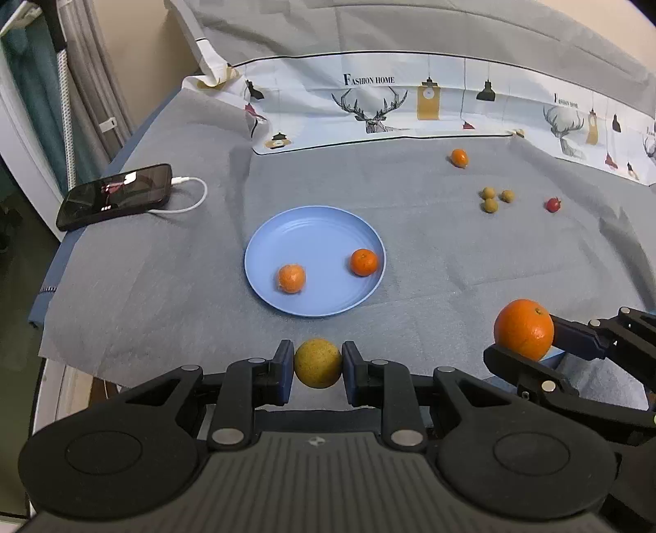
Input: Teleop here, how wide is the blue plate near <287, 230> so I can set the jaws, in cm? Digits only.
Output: 20.0
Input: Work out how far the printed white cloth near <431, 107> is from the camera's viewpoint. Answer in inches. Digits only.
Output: 26.3
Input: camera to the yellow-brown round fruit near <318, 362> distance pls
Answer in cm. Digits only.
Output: 12.6
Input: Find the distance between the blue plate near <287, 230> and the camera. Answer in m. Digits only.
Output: 0.475
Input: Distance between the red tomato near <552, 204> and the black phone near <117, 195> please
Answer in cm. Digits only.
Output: 77.4
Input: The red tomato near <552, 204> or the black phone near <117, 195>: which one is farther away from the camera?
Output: red tomato
